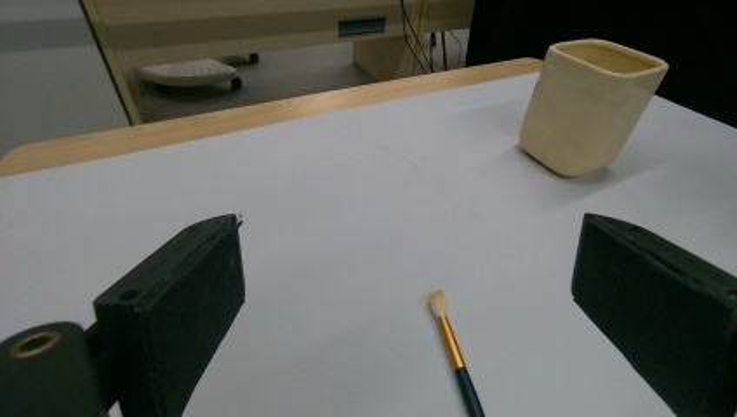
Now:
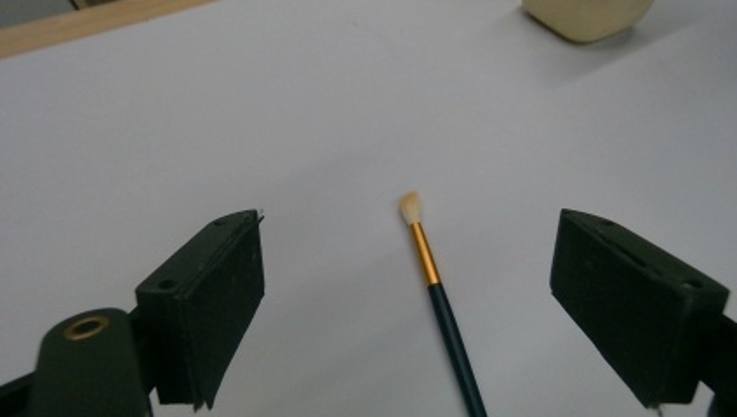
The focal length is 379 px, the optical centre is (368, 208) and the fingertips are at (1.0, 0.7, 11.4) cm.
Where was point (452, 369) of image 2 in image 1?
out of view
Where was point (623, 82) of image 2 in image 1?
[603, 210]
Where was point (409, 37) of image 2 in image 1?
[431, 163]
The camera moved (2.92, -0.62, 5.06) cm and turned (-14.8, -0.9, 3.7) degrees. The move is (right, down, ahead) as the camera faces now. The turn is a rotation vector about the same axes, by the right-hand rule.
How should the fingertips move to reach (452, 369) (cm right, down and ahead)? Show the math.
In image 1: out of view, so can't triangulate
Depth ≈ 16.6 cm
Right of the camera = (x - centre x) · depth / focal length = (452 - 368) · 16.6 / 379 = 3.7 cm
Down from the camera = (y - centre y) · depth / focal length = (369 - 208) · 16.6 / 379 = 7.1 cm
Offset = (right, down, depth) - fingertips = (3.7, 7.1, 16.6) - (1.0, 0.7, 11.4) = (2.7, 6.4, 5.2) cm
Between the fingers? no
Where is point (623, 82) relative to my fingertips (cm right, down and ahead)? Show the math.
In image 1: (603, 210)
Lens distortion: small, but the shift is too small to rely on once the turn is undone
Depth ≈ 27.6 cm
Right of the camera ≈ 18.8 cm
Down from the camera ≈ -9.3 cm
Offset = (right, down, depth) - fingertips = (18.8, -9.3, 27.6) - (1.0, 0.7, 11.4) = (17.8, -10.0, 16.2) cm
Between the fingers? no
